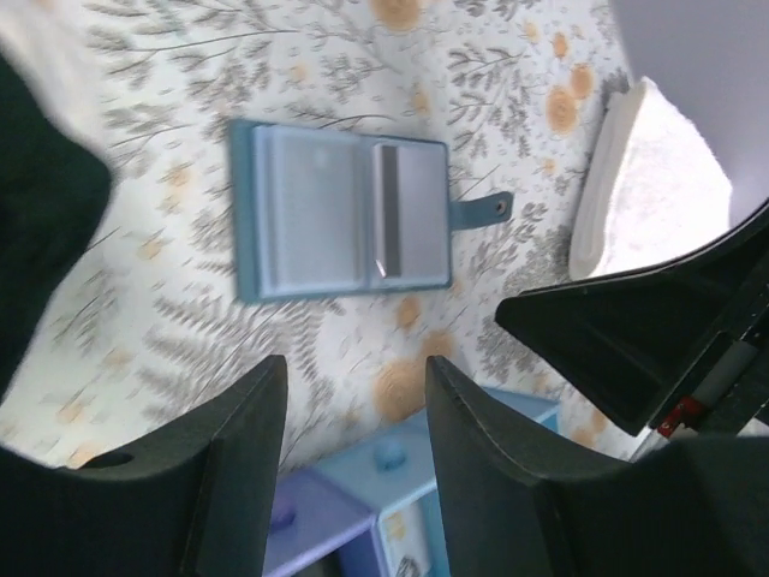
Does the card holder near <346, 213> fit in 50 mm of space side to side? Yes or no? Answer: no
